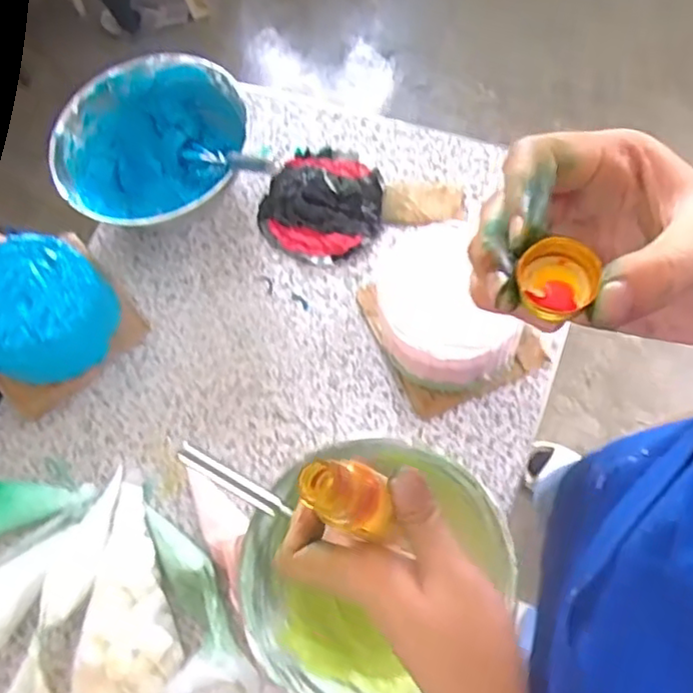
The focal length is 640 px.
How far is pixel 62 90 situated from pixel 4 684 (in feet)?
5.040

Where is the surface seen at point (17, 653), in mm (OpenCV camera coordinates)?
(-346, 323, 669)

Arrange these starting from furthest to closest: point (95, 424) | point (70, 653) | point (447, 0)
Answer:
point (447, 0)
point (95, 424)
point (70, 653)

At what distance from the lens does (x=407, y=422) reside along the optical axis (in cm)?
69.9

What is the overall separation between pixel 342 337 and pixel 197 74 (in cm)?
37.5

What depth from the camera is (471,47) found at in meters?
1.707

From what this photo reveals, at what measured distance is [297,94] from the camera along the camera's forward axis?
5.781 feet

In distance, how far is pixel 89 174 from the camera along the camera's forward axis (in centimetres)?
79.6

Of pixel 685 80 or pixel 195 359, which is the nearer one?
pixel 195 359

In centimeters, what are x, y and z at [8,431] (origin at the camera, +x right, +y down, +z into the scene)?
(-39.8, 10.0, 74.8)

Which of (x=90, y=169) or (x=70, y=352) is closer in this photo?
(x=70, y=352)

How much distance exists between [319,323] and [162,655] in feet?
1.250

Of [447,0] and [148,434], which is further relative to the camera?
[447,0]

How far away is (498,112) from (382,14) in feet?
1.447

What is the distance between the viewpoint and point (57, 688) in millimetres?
648

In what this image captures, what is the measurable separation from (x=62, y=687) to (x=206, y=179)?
0.581 m

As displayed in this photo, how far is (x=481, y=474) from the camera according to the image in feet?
2.232

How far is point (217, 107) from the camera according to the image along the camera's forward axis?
79.9 cm

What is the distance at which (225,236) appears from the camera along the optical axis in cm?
80.5

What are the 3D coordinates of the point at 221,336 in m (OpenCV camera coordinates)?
(-0.149, -0.011, 0.759)

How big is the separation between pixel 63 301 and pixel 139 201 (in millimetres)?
202

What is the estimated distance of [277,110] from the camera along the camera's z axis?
86.2 centimetres

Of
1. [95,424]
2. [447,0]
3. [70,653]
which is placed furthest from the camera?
[447,0]
